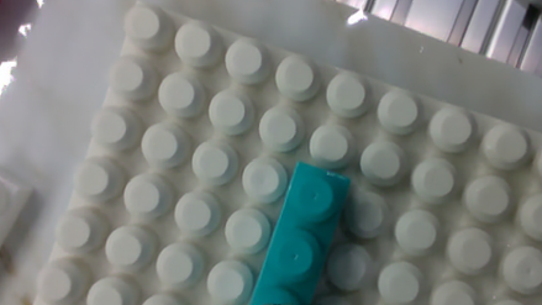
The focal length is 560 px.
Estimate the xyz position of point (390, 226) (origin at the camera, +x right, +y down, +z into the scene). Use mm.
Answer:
(71, 44, 329)

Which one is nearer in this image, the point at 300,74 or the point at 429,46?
the point at 300,74

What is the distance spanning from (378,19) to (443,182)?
119 millimetres

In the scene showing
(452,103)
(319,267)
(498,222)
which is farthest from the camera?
(452,103)

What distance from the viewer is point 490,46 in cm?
36.7

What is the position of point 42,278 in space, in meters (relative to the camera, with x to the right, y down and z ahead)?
(-0.136, 0.075, 0.336)

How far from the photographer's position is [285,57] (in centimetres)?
33.9

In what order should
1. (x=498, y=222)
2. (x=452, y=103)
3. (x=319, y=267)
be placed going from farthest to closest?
(x=452, y=103) > (x=498, y=222) > (x=319, y=267)

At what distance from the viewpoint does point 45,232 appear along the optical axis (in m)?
0.375

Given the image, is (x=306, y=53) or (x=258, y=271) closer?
(x=258, y=271)

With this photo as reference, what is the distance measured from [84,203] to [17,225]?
6.5 centimetres

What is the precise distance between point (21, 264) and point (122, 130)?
123 millimetres

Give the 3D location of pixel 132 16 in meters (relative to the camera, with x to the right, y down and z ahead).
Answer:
(-0.082, -0.081, 0.338)

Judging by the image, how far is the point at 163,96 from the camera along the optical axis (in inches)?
13.26

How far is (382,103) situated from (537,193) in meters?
0.104

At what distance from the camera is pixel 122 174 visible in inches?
13.55

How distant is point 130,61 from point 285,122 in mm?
100

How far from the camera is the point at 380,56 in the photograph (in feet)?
1.200

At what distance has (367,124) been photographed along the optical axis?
0.332 meters

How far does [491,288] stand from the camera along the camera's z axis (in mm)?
322

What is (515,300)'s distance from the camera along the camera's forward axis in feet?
1.041

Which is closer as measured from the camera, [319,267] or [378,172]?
[319,267]

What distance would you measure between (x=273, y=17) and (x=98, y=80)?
0.408ft
